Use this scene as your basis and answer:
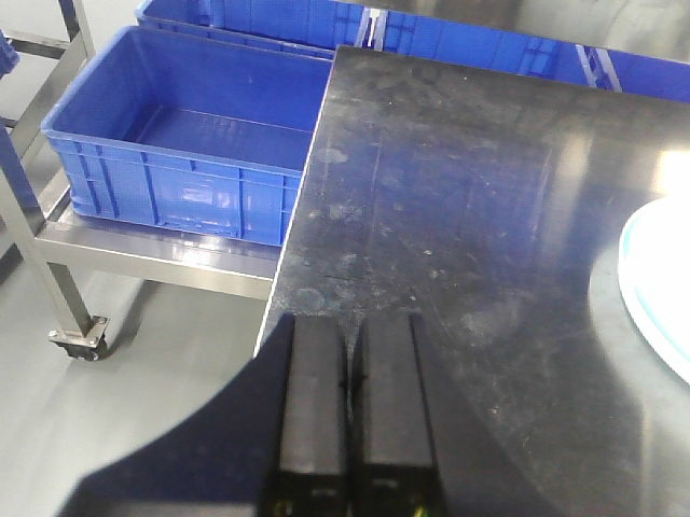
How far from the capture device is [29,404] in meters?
1.055

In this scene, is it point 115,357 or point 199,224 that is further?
point 115,357

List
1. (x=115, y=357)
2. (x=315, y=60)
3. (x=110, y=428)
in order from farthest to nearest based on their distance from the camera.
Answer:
1. (x=115, y=357)
2. (x=110, y=428)
3. (x=315, y=60)

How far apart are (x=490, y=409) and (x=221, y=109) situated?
2.953 ft

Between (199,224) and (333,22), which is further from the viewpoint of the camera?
(333,22)

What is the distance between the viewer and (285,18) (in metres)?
1.170

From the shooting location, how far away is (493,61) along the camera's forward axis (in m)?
1.106

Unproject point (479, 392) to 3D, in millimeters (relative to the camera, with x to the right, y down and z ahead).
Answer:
(78, 83, 283)

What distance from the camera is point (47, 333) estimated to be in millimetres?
1168

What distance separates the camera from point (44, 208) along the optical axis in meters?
0.840

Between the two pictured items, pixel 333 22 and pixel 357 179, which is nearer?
pixel 357 179

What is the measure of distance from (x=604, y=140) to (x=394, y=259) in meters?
0.242

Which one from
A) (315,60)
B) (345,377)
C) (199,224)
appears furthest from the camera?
(315,60)

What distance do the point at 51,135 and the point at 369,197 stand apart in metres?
0.546

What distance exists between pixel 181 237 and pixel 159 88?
359mm

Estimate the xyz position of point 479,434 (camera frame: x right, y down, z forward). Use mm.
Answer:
(21, 28, 76)

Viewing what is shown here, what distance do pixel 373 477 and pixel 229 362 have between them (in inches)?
44.87

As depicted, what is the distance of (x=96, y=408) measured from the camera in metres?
1.063

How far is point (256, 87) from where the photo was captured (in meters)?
1.011

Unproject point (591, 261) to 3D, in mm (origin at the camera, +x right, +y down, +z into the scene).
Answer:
(173, 17, 359)

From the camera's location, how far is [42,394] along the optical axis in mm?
1072

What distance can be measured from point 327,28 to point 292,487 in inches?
47.27

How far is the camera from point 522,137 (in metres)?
0.446
